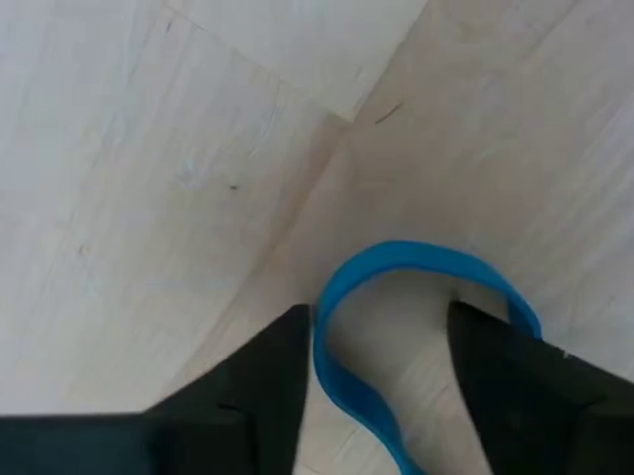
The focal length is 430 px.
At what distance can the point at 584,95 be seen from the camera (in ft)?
0.300

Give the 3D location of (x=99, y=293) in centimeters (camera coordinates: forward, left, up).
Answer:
(11.4, 5.7, -1.5)

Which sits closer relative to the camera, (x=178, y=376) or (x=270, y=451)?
(x=270, y=451)

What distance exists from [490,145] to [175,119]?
7.2 centimetres

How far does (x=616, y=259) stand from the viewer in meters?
0.102

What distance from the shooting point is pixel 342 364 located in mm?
114

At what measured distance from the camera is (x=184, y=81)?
0.316 feet

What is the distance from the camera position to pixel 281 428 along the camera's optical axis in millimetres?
75

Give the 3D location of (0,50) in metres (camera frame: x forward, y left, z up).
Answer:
(0.097, 0.069, 0.041)

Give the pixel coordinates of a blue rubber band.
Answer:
[406,257]

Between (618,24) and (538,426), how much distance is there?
83 millimetres

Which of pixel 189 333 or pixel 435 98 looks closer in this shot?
pixel 435 98

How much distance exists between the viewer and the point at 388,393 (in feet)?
0.387

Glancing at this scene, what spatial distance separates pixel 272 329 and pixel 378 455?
2.53 inches

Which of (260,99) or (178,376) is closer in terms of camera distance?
(260,99)

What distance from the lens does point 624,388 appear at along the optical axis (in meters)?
0.060

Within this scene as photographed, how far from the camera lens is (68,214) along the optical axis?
0.354ft

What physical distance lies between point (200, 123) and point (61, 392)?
0.089 m
